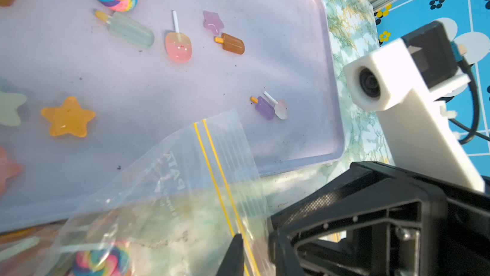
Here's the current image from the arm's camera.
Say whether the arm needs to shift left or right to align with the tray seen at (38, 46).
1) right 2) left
2
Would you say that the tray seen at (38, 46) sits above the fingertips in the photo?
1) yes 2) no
1
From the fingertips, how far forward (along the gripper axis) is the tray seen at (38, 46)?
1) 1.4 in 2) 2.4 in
2
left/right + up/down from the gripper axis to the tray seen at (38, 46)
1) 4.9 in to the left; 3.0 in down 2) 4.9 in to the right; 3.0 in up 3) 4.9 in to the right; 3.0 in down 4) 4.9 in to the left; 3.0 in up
4
